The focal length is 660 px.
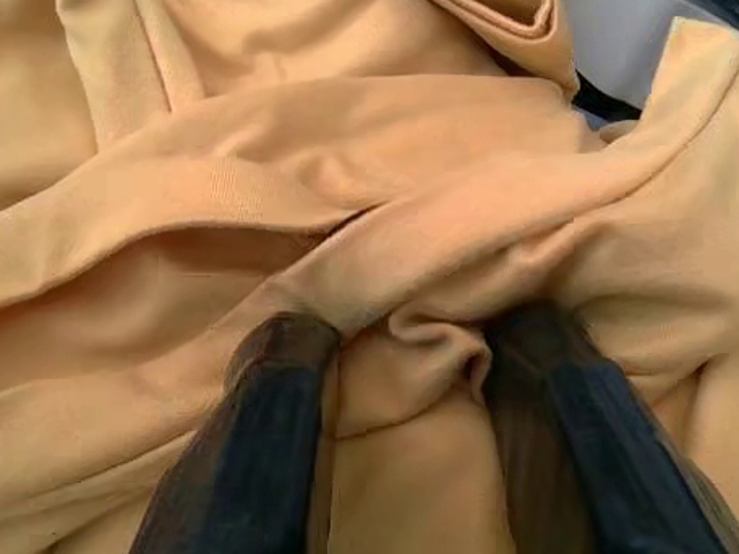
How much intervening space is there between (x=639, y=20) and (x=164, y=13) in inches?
13.78

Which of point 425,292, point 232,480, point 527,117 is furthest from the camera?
point 527,117

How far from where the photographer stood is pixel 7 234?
0.09m

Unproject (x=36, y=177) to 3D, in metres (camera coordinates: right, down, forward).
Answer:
(-0.050, -0.015, 0.098)

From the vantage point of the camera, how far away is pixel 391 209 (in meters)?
0.09

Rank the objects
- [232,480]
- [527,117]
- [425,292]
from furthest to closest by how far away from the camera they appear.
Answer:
[527,117]
[425,292]
[232,480]

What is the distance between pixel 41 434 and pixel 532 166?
0.249ft

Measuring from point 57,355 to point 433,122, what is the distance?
71 mm

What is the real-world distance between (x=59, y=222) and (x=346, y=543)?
2.42 inches

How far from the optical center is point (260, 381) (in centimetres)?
7.4

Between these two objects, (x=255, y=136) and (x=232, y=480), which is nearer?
(x=232, y=480)

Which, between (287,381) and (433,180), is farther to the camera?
(433,180)

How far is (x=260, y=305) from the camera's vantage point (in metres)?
0.10

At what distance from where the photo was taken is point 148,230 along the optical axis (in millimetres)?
90

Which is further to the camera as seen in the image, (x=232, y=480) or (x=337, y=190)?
(x=337, y=190)

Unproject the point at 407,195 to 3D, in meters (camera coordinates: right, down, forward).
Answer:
(0.005, -0.012, 0.095)

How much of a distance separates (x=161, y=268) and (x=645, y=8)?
37.3 centimetres

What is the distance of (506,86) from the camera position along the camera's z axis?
0.418ft

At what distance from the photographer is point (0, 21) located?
0.349 ft

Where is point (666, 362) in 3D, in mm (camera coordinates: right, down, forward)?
(42, 12, 91)

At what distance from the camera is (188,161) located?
9.9 cm

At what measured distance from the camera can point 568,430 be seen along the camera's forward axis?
6.6 centimetres

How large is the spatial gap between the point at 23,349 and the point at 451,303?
0.200ft
